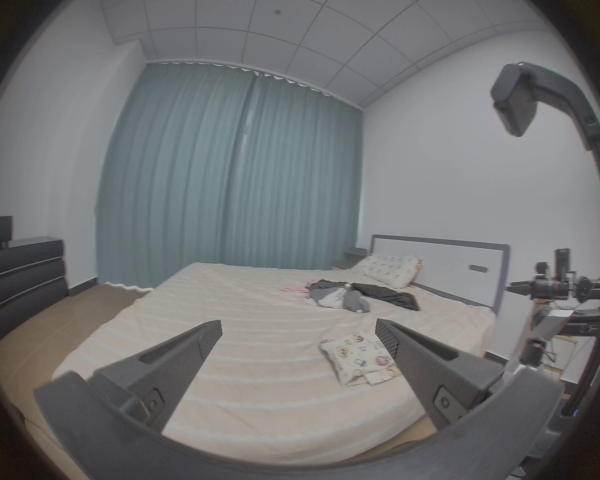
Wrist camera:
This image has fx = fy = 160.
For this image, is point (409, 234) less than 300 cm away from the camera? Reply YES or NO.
YES

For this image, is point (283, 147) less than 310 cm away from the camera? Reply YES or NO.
YES

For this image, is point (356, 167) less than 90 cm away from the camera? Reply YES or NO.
NO

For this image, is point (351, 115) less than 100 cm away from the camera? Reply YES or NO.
NO

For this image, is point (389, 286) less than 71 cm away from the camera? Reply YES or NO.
NO

